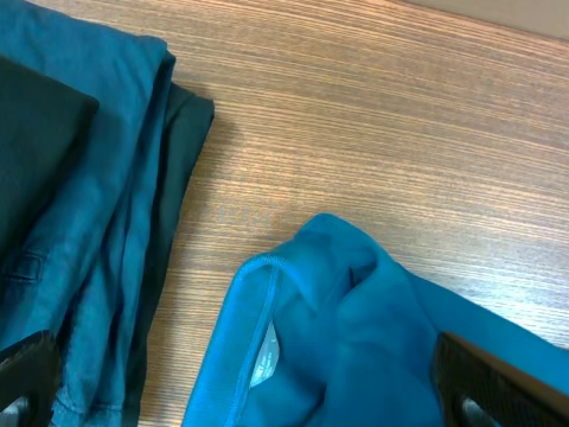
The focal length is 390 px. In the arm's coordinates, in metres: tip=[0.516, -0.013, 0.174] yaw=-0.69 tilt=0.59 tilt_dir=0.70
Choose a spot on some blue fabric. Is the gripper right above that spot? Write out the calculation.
Blue fabric: at (359, 314)
Spot straight below the gripper: (215, 292)
Gap right in the picture ≈ 0.093 m
Gap up in the picture ≈ -0.011 m
Picture right, in the arm's axes = (cos(yaw), sin(yaw)) = (cos(-0.69), sin(-0.69)) = (0.771, -0.637)
Picture up, in the arm's axes = (-sin(yaw), cos(yaw)) = (0.637, 0.771)
Move = gap right × picture right + gap up × picture up = 0.093 × (0.771, -0.637) + (-0.011) × (0.637, 0.771) = (0.065, -0.068) m
Target = tip + move = (0.516, -0.013) + (0.065, -0.068) = (0.581, -0.081) m
Length of the move = √(0.065² + (-0.068)²) = 0.094 m
Lined up (within 0.02 m)? 0.094 ≥ 0.02, so no
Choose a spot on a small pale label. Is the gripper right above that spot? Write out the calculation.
Small pale label: at (267, 359)
Spot straight below the gripper: (215, 292)
Gap right in the picture ≈ 0.037 m
Gap up in the picture ≈ -0.046 m
Picture right, in the arm's axes = (cos(yaw), sin(yaw)) = (cos(-0.69), sin(-0.69)) = (0.771, -0.637)
Picture up, in the arm's axes = (-sin(yaw), cos(yaw)) = (0.637, 0.771)
Move = gap right × picture right + gap up × picture up = 0.037 × (0.771, -0.637) + (-0.046) × (0.637, 0.771) = (-0.001, -0.059) m
Target = tip + move = (0.516, -0.013) + (-0.001, -0.059) = (0.515, -0.072) m
Length of the move = √((-0.001)² + (-0.059)²) = 0.059 m
Lined up (within 0.02 m)? 0.059 ≥ 0.02, so no
